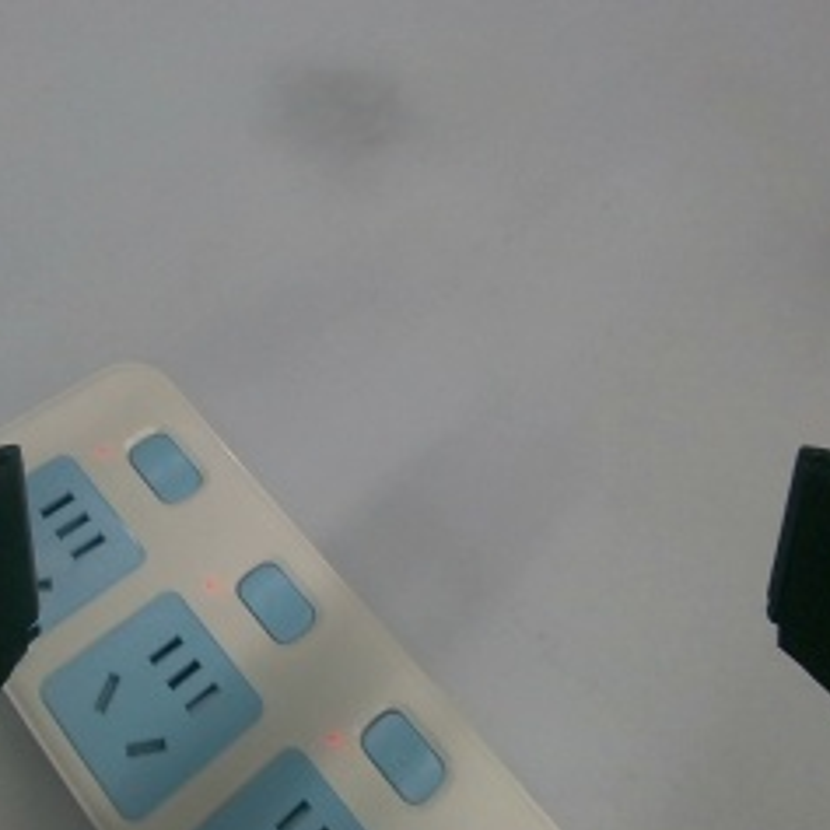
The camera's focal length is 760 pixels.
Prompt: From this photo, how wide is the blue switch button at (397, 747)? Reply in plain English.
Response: roughly 1.2 cm

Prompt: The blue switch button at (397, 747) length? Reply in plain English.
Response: Probably 1.8 cm.

